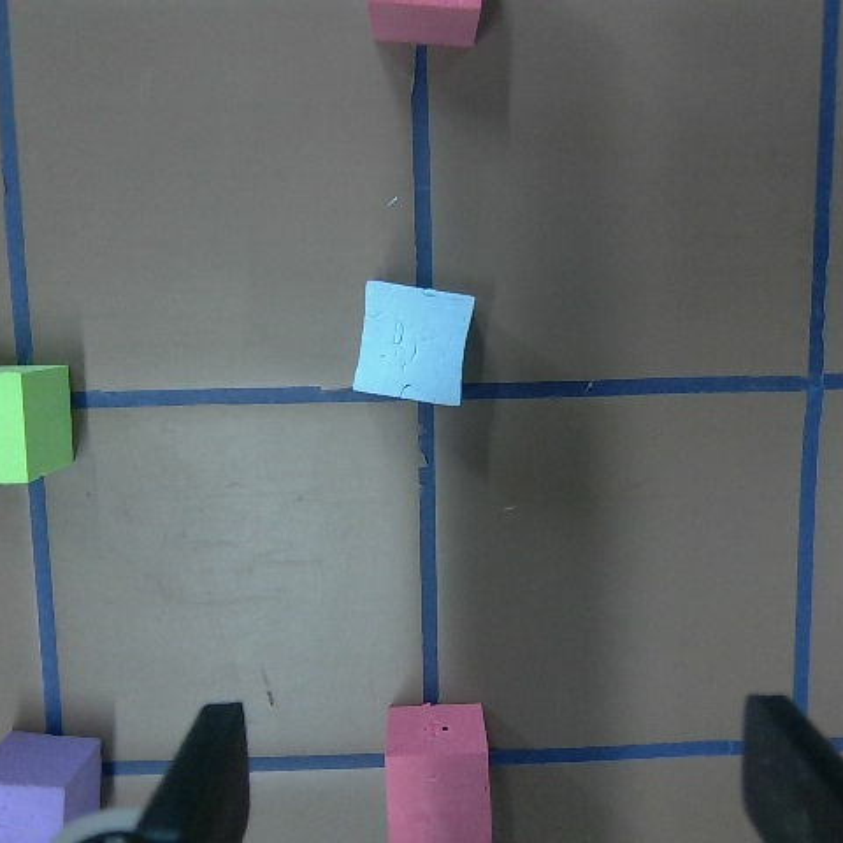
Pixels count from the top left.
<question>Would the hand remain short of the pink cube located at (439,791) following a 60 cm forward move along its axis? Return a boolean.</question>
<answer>False</answer>
